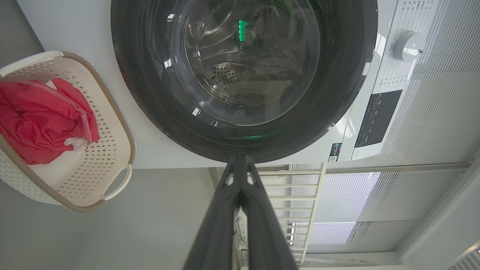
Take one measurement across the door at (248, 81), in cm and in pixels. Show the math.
Real size ≈ 47.0 cm
Endpoints: (125, 81), (363, 81)
Size in the image = 363 - 125 = 238 px
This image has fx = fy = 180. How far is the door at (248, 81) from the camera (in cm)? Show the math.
Distance from the camera = focal length * real size / size in the image = 180 * 47.0 / 238 = 35.5 cm
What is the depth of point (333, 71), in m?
0.351
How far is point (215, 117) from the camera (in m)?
0.450
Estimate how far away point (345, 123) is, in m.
0.447
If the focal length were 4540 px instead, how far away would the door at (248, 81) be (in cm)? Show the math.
Distance from the camera = focal length * real size / size in the image = 4540 * 47.0 / 238 = 896.6 cm
